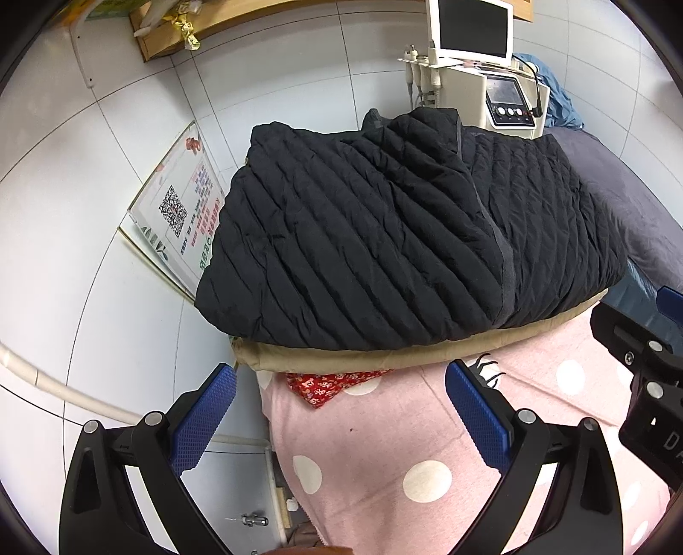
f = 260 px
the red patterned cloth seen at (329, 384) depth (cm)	31.3
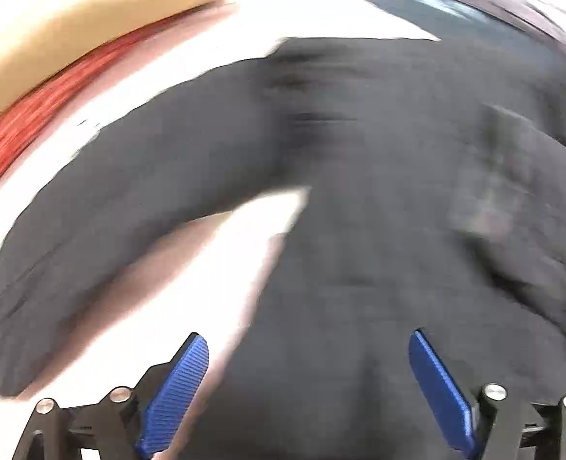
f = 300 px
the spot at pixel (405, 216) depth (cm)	17.7
